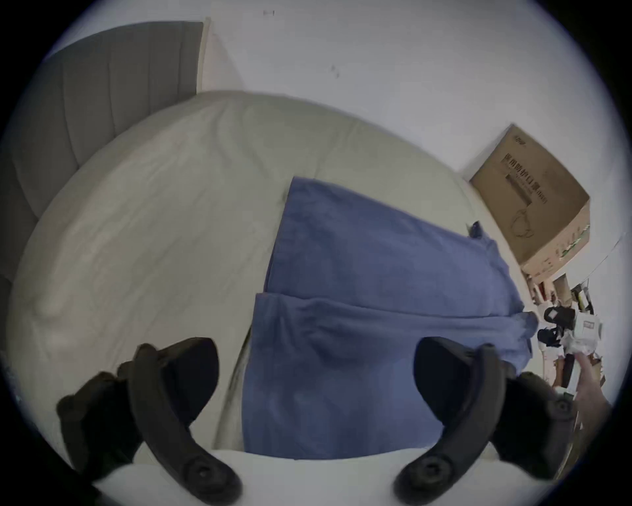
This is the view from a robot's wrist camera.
The camera sees point (310, 176) at a depth of 28 cm.
From the lens, point (457, 231) is about 36 cm away.
The z-distance from the camera to point (337, 322) is 16 cm.
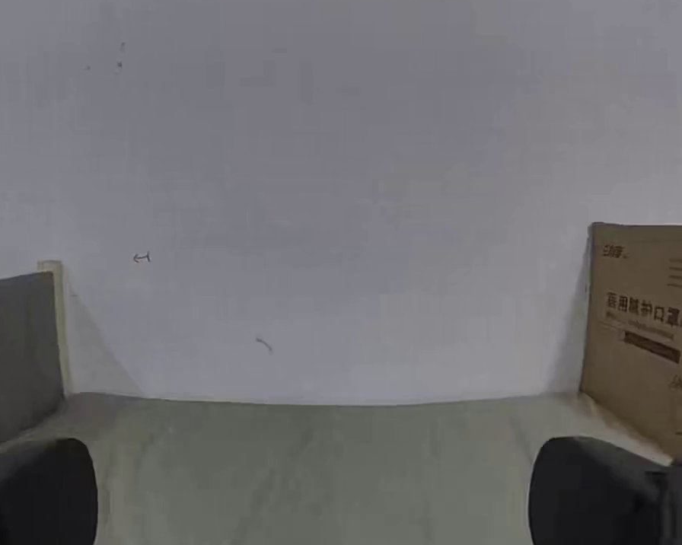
The camera sees point (304, 382) at a depth of 112 cm.
From the lens, point (253, 27) is about 101 cm away.
The z-distance from the camera to point (280, 97) is 104 cm.
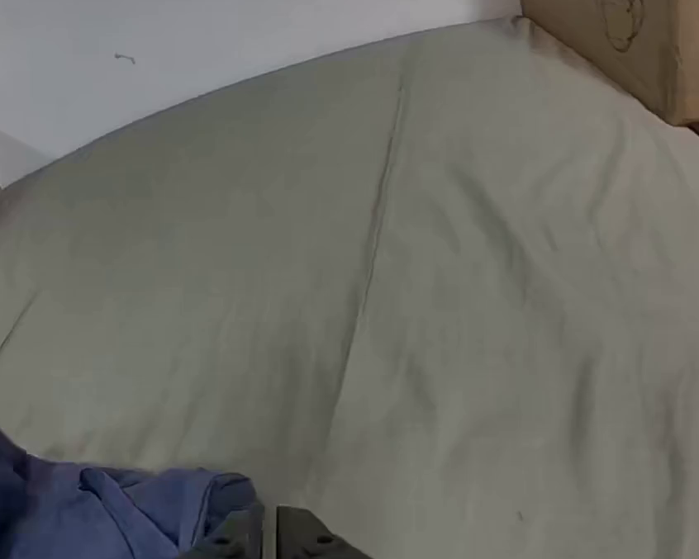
The camera sees point (321, 297) at a depth of 42 cm.
From the lens, point (61, 15) is about 86 cm away.
The z-distance from the camera to point (335, 284) is 43 cm.
